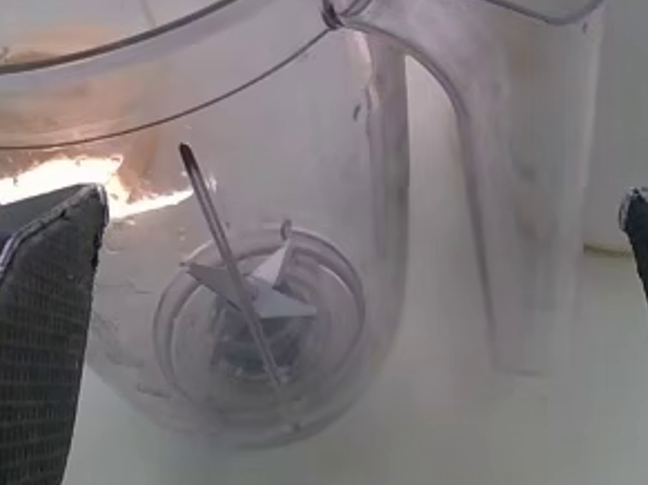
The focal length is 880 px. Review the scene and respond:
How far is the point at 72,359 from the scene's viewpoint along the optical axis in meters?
0.09

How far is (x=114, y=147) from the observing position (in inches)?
6.10

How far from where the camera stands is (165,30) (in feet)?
0.45

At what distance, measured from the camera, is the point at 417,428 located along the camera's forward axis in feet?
0.89

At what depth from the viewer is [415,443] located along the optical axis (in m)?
0.27

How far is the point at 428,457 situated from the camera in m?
0.27
